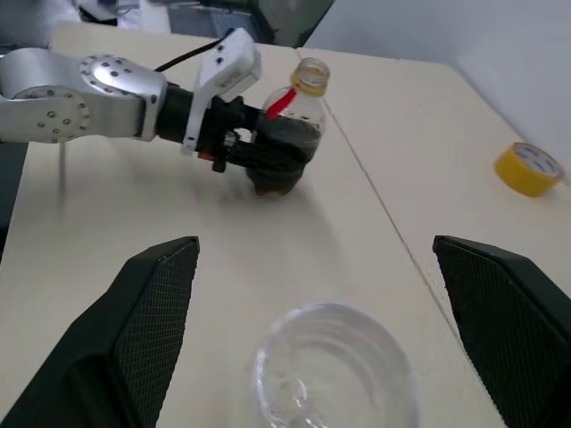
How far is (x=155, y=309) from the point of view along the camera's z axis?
2.81 inches

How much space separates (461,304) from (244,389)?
225 millimetres

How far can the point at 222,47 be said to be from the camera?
11.33 inches

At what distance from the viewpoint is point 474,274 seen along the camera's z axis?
8.3cm

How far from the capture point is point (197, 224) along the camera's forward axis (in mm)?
353

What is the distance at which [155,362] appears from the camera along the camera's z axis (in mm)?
71

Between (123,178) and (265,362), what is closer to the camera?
(265,362)

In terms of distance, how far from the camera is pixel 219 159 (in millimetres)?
328

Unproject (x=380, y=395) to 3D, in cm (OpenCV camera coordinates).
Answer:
(8.2, 15.1, 29.2)

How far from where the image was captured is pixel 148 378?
0.067 meters

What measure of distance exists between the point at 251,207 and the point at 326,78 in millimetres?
153

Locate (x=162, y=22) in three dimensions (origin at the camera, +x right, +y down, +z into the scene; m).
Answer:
(-0.298, -0.482, 0.870)

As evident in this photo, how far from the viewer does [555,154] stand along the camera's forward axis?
0.594 metres

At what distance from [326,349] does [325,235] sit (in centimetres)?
12.4

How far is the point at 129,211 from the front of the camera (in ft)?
1.124

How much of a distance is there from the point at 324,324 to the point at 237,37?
0.257m

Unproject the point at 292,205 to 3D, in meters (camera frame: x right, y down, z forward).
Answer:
(0.012, -0.011, 0.401)

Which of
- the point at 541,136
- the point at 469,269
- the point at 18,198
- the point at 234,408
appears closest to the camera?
the point at 469,269

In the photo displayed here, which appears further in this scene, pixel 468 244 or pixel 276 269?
pixel 276 269

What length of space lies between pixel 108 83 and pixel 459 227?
422mm

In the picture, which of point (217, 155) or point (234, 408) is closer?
point (234, 408)

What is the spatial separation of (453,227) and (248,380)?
0.320 metres

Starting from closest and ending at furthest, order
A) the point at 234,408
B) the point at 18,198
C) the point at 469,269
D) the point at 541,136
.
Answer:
1. the point at 469,269
2. the point at 234,408
3. the point at 18,198
4. the point at 541,136
